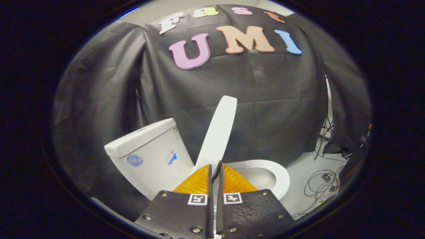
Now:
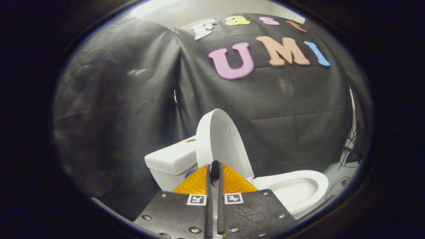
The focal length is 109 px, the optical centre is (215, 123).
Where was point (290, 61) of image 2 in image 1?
[250, 49]
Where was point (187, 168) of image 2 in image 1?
[129, 151]
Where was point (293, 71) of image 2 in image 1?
[252, 58]
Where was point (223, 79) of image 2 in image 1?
[180, 70]
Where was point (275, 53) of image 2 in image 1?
[234, 41]
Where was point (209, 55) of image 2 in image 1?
[169, 48]
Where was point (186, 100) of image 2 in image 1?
[146, 92]
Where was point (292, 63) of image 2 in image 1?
[251, 50]
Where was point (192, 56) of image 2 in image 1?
[155, 50]
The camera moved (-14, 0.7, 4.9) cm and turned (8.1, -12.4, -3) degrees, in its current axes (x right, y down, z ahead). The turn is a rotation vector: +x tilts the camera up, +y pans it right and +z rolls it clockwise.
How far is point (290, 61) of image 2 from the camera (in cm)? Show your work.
Same point in image 1: (250, 49)
Lens distortion: too large to triangulate
Depth by eye ≈ 51.1 cm
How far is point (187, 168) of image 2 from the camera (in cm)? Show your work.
Same point in image 1: (129, 151)
Lens distortion: too large to triangulate
Depth by eye ≈ 19.9 cm
